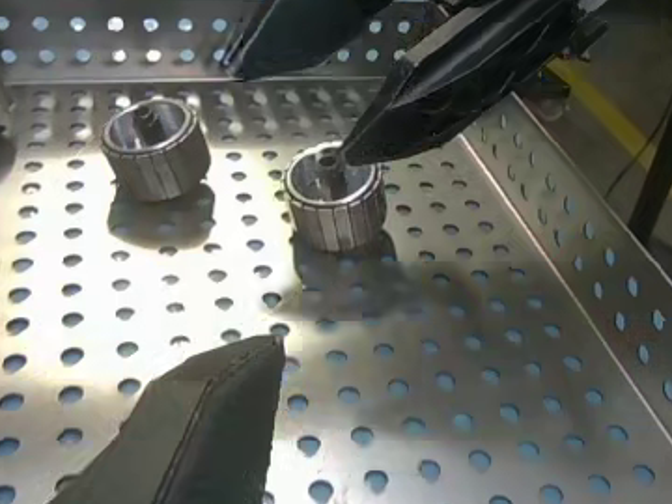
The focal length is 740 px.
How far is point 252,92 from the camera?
0.351m

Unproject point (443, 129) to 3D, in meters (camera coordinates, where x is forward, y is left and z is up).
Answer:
(0.219, -0.032, 0.036)

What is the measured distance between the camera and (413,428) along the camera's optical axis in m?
0.206

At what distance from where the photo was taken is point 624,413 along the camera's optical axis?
0.693 ft

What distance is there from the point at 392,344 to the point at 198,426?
6.29 inches

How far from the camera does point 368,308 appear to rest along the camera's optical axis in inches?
9.56

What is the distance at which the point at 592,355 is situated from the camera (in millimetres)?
230

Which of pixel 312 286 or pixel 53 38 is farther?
pixel 53 38

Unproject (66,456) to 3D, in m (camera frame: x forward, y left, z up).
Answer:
(0.192, 0.068, -0.053)

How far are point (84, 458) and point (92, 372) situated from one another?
0.030m

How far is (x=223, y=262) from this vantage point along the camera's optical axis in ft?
0.845

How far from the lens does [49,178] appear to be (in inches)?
11.32

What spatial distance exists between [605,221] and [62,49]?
0.251m

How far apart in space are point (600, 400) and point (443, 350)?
0.051 metres

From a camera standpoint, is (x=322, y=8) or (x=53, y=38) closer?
(x=322, y=8)

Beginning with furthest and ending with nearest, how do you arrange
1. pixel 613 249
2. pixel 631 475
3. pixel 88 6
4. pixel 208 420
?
pixel 88 6, pixel 613 249, pixel 631 475, pixel 208 420

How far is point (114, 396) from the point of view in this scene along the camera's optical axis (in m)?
0.209

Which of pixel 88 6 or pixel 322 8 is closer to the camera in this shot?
pixel 322 8

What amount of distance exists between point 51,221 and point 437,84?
145mm

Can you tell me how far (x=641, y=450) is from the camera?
0.200m

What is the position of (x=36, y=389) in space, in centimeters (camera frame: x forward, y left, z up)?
(20.9, 8.2, -3.8)

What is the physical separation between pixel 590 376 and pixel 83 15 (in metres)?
0.273

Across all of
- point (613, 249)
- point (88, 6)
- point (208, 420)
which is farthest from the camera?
point (88, 6)
